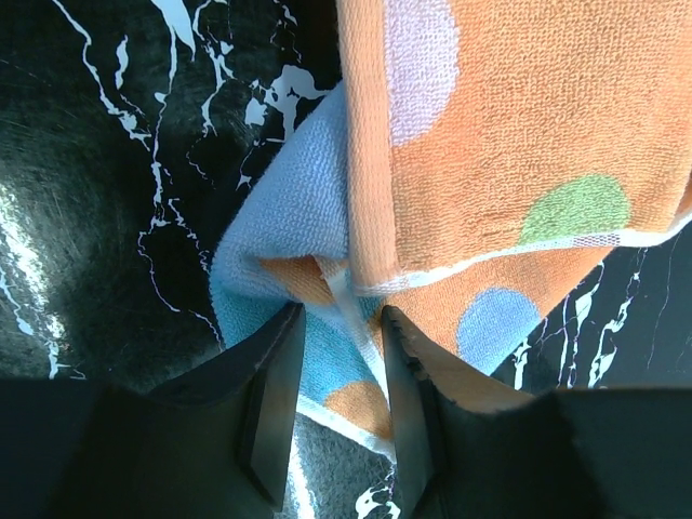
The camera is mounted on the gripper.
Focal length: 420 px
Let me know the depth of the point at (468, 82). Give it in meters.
The depth is 0.109 m.
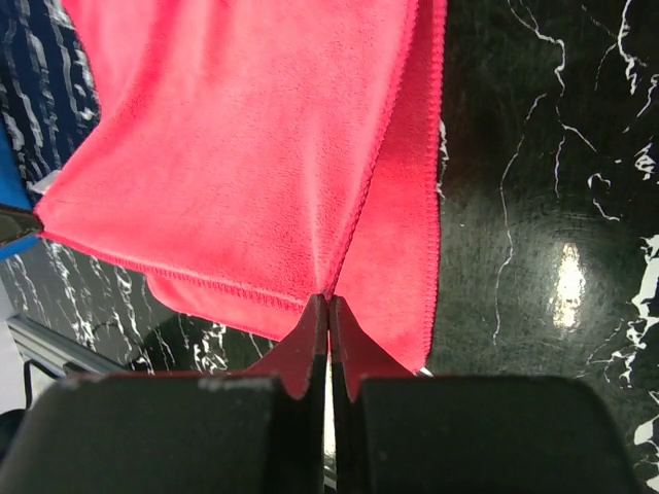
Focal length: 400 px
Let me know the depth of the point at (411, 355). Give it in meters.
The depth is 0.253 m.
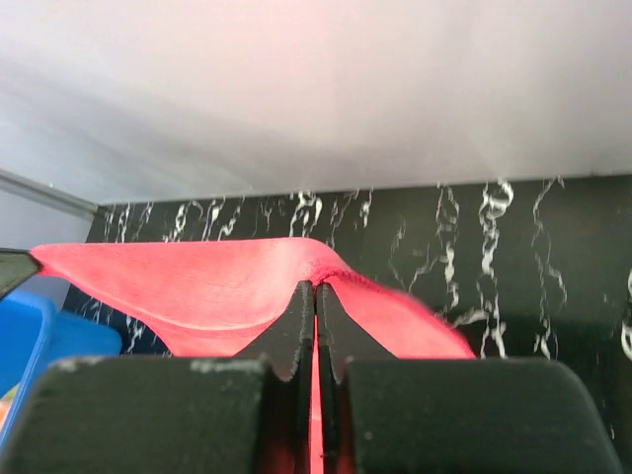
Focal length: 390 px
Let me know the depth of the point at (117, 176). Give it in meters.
The depth is 0.576 m.
